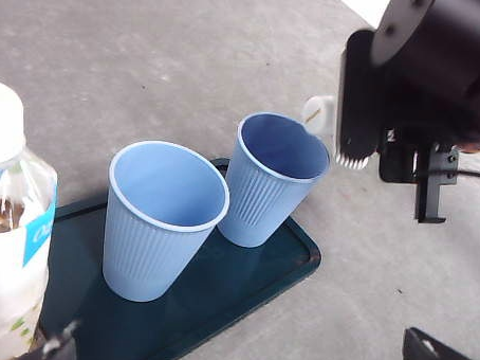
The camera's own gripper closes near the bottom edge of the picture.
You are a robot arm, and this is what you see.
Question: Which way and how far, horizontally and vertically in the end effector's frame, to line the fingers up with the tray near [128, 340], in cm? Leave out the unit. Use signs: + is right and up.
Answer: -8.6, -13.6

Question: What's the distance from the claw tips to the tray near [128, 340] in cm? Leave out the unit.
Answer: 26.2

